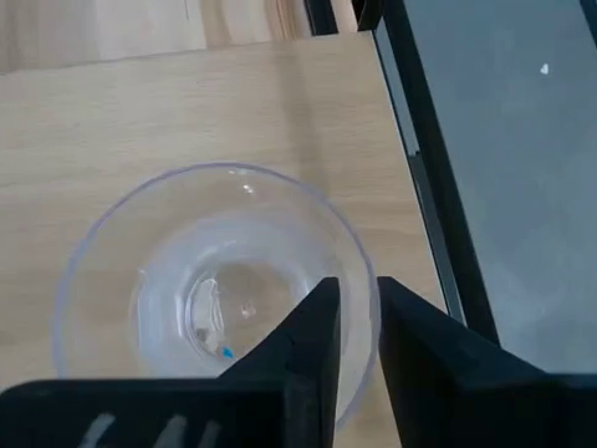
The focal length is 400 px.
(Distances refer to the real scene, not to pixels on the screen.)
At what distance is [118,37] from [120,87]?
201 millimetres

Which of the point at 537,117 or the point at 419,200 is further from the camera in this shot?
the point at 537,117

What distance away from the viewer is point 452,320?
7.7 centimetres

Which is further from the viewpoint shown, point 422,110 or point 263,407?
point 422,110

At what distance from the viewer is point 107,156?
17.8 cm

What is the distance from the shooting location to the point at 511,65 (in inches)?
50.07

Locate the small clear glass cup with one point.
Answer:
(218, 293)

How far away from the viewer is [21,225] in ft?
0.555

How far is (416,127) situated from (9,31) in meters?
0.353

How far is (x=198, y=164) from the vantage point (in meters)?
0.178

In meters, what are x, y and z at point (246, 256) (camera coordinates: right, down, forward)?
(-0.020, 0.013, 0.163)

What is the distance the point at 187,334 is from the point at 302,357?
0.106 meters

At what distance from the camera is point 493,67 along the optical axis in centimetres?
126.2

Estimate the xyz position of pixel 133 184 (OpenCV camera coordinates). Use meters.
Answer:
(-0.070, -0.017, 0.176)

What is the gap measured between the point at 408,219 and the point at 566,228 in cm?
124.5

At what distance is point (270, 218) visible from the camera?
163mm

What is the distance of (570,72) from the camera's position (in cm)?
129.1

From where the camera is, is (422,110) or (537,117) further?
(537,117)
